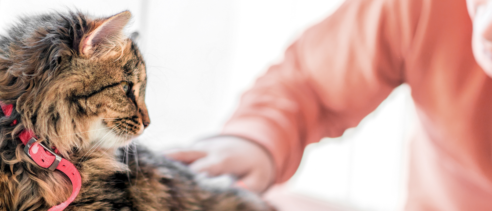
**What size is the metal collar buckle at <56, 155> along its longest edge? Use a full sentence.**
In real life, the metal collar buckle at <56, 155> is about 1.0 inches long.

